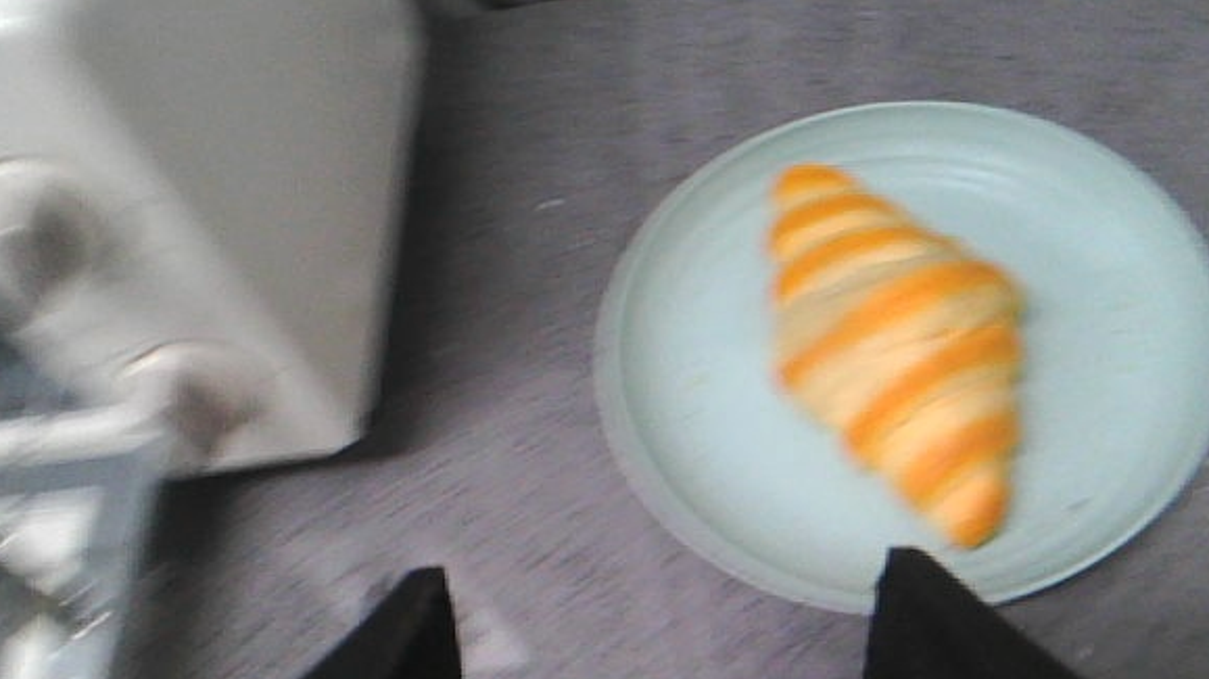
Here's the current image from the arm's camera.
<question>Can you estimate how wide the bread near column 898, row 345 actually is? (in centimeters)</question>
<answer>7.3 cm.</answer>
<question>The bread near column 898, row 345, length end to end? (in centimeters)</question>
<answer>11.7 cm.</answer>
<question>what is distance of the plate near column 1126, row 326 to the camera
(in centimeters)</question>
<answer>35.4 cm.</answer>
